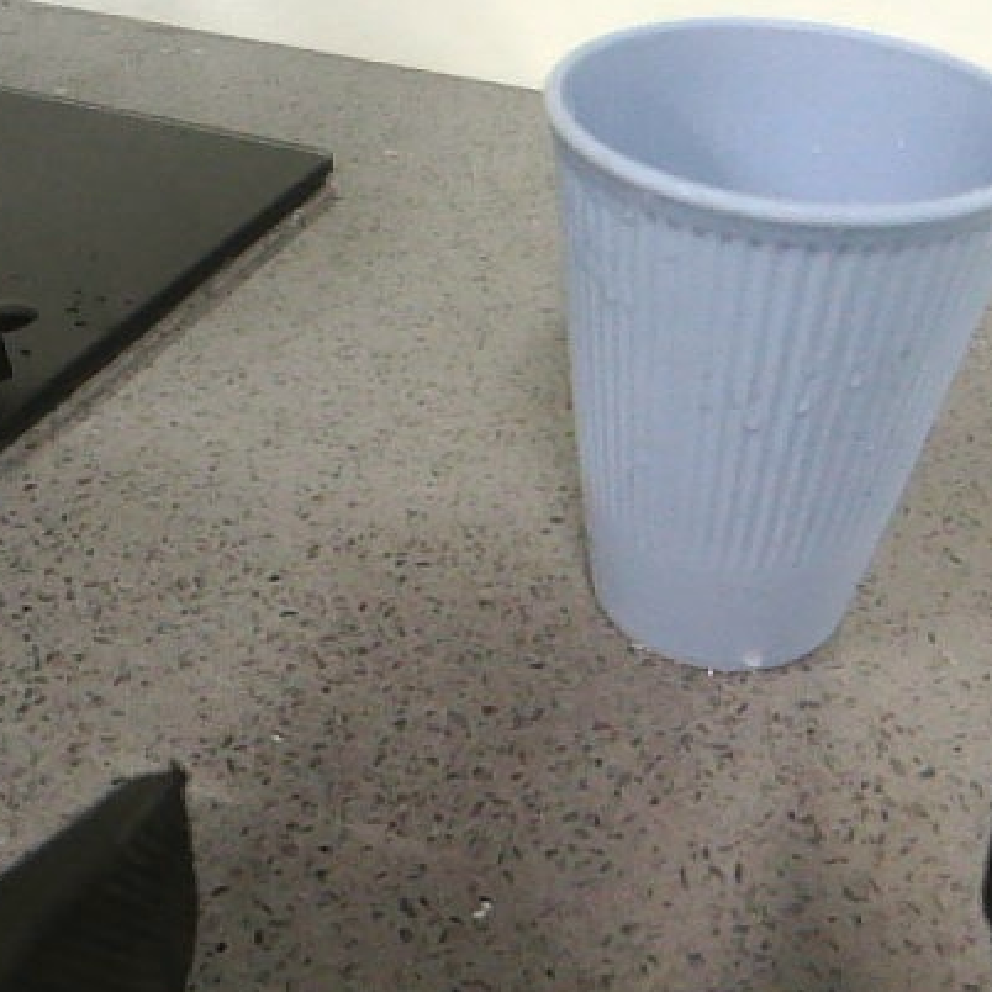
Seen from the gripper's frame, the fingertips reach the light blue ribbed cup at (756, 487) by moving 3 cm right, 1 cm up and 9 cm forward.
